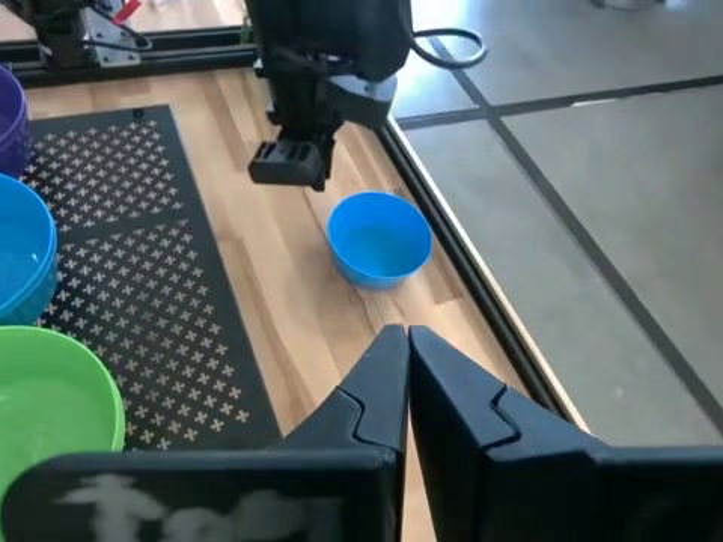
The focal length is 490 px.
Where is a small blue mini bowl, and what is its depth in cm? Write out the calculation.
Position in the image: (378, 228)
Opposite edges: (357, 194), (400, 280)
Size in pixels = √((400 - 357)² + (280 - 194)²) = 96 px
Physical size ≈ 11.2 cm
Distance from the camera = focal length · physical size / size in pixels = 490 · 11.2 / 96 = 57.2 cm
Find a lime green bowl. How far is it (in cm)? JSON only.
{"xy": [6, 401], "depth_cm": 26.9}
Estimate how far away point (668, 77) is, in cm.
270.3
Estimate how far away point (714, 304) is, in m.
1.832
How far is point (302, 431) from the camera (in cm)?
6.3
